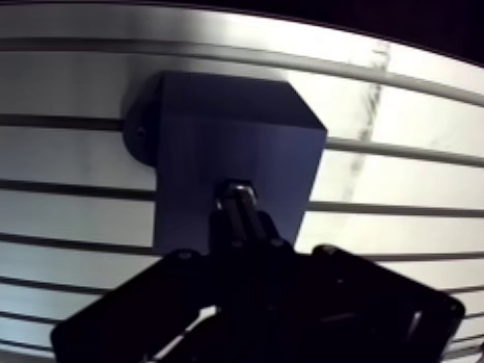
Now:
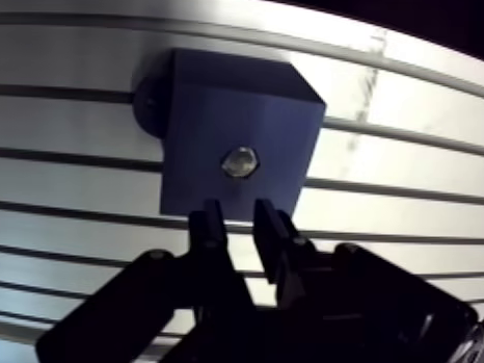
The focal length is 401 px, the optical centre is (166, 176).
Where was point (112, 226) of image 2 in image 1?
[108, 255]
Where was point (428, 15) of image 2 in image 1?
[431, 25]
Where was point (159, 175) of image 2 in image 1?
[152, 204]
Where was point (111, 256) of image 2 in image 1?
[104, 285]
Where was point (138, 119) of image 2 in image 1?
[129, 147]
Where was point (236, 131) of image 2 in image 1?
[231, 161]
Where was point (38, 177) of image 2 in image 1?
[30, 207]
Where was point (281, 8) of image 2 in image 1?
[277, 25]
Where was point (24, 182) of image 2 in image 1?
[15, 212]
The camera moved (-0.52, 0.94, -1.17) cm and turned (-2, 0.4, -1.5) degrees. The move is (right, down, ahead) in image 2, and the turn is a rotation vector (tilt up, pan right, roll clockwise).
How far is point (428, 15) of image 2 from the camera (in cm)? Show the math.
In image 1: (431, 25)
Lens distortion: too large to triangulate
Depth ≈ 21.7 cm
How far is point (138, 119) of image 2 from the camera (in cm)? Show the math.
In image 1: (129, 147)
Lens distortion: small
Corrected for the turn = (129, 147) rotated by (2, -0.4, 1.5) degrees = (127, 132)
Disparity in y = 132 - 119 = 13 px
Pixels from centre = 132 - 176 = -44 px
Depth = (focal length * move down - pixels from centre * move ahead) / disparity = (401 * 0.94 - (-44) * (-1.17)) / 13 = (376.94 - 51.48) / 13 = 325.46 / 13 = 25.0 cm
